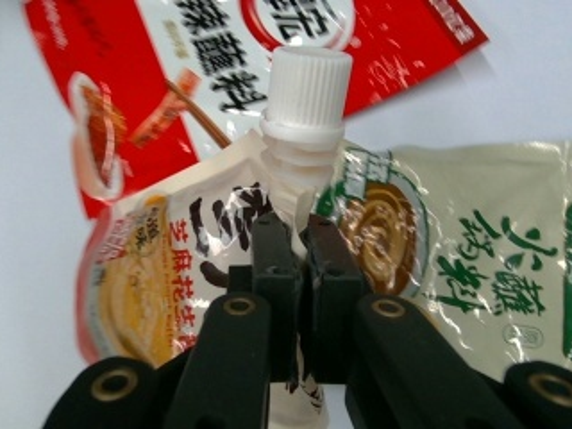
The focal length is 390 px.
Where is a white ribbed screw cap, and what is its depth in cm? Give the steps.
Location: (302, 115)
Opposite edges: (268, 90), (343, 99)
Apparent span = sqrt((343 - 268)**2 + (99 - 90)**2) = 76 px
True span ~ 1.8 cm
Distance = focal length * true span / apparent span = 390 * 1.8 / 76 = 9.2 cm
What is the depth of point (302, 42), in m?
0.22
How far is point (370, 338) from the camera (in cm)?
6.4
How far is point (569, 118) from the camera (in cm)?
20.0
